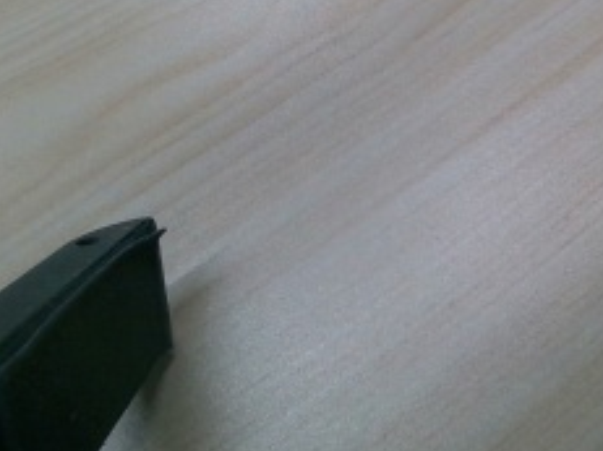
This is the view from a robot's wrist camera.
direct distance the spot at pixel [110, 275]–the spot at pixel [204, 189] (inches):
1.7
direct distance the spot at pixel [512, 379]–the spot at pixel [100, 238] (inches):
2.7
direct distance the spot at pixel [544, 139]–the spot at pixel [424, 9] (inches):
1.7
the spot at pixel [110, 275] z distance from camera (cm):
7.7
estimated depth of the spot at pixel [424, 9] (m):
0.131
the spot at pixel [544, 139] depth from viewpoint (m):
0.112
